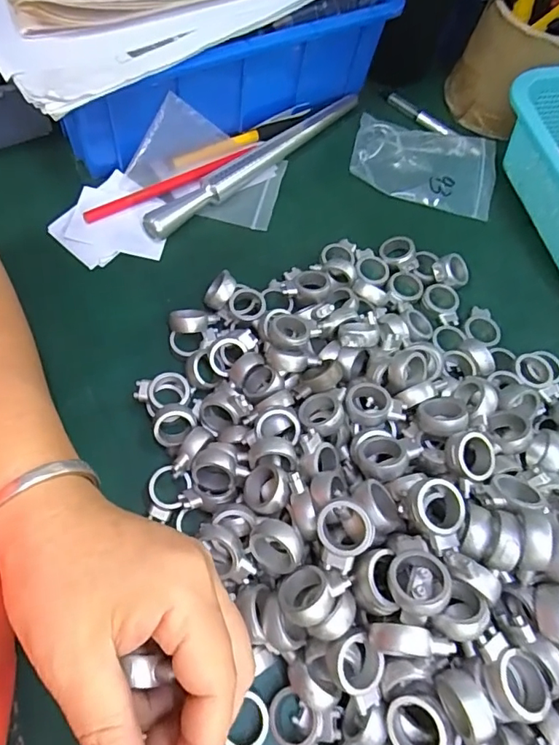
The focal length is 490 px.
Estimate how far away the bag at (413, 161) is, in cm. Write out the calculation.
Opposite edges: (352, 152), (495, 183)
Actual size parallel to the image plane ≈ 12.5 cm
Size in the image = √((495 - 352)² + (183 - 152)²) = 146 px
Depth = focal length × actual size / size in the image = 490 × 12.5 / 146 = 42.0 cm
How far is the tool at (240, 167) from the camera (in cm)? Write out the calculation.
Opposite edges: (147, 232), (358, 100)
Actual size parallel to the image plane ≈ 20.7 cm
Size in the image = √((358 - 147)² + (232 - 100)²) = 249 px
Depth = focal length × actual size / size in the image = 490 × 20.7 / 249 = 40.7 cm
